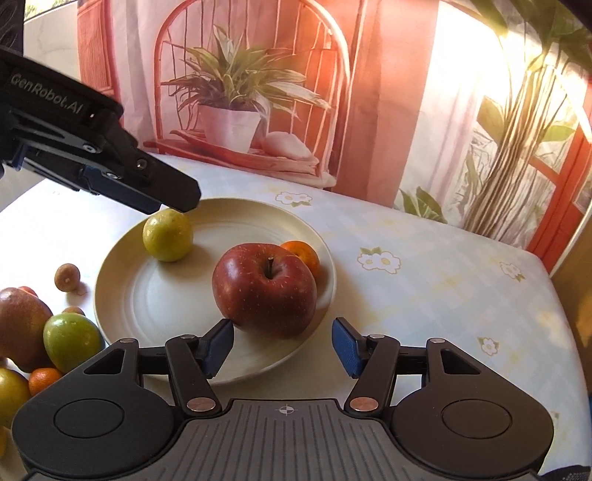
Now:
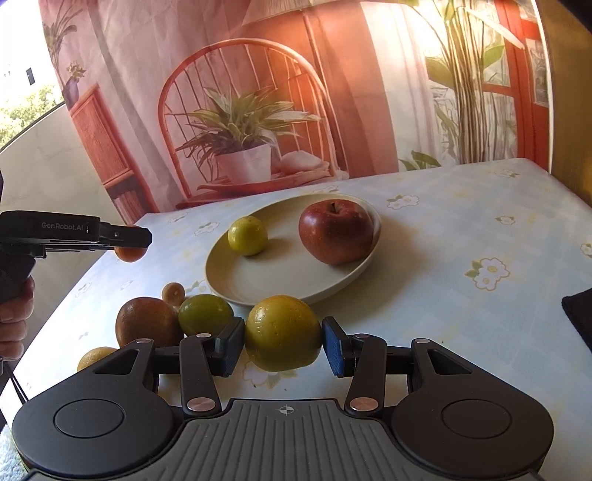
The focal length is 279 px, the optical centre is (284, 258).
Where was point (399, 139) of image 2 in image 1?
[410, 169]
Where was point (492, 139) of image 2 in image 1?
[512, 216]
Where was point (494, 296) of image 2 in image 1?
hidden
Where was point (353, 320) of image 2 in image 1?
hidden
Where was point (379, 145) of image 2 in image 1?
[384, 165]
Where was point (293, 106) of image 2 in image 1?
[305, 81]
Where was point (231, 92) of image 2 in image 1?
[241, 40]
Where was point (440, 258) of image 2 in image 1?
hidden
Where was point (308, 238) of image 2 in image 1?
[219, 293]
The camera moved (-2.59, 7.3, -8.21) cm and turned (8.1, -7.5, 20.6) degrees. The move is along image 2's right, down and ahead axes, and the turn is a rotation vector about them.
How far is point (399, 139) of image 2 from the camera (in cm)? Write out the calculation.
Match in image 1: (410, 169)
Lens distortion: too large to triangulate
Depth by eye ≈ 48.2 cm
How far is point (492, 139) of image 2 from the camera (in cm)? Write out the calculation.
Match in image 1: (512, 216)
Lens distortion: too large to triangulate
Depth by eye ≈ 40.1 cm
